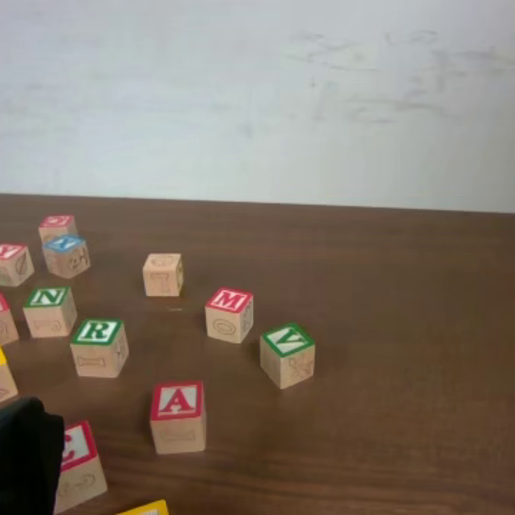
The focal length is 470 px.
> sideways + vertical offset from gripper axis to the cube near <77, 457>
10.8 centimeters to the left, 13.1 centimeters down
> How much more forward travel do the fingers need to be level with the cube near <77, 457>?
~10.9 centimeters
